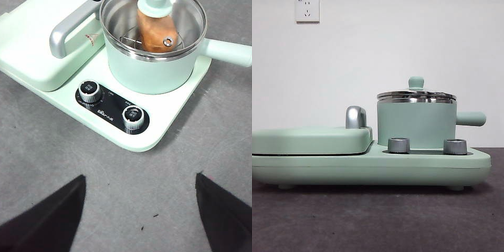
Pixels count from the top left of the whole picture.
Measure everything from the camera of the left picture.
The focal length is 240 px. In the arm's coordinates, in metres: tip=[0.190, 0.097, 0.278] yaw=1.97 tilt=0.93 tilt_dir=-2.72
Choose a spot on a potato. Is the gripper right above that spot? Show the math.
Potato: at (156, 31)
Where the gripper would land: (143, 240)
Offset right in the image ≈ 0.019 m
Offset up in the image ≈ 0.262 m
Image right, in the arm's axes = (cos(yaw), sin(yaw)) = (cos(1.97), sin(1.97)) = (-0.389, 0.921)
Image up, in the arm's axes = (-sin(yaw), cos(yaw)) = (-0.921, -0.389)
Move = offset right * image right + offset up * image up = 0.019 * (-0.389, 0.921) + 0.262 * (-0.921, -0.389) = (-0.249, -0.084) m
New position = tip + move = (0.190, 0.097) + (-0.249, -0.084) = (-0.059, 0.013) m
Distance to move = sqrt((-0.249)^2 + (-0.084)^2) = 0.263 m
Lined up (within 0.02 m)? 0.263 >= 0.02, so no
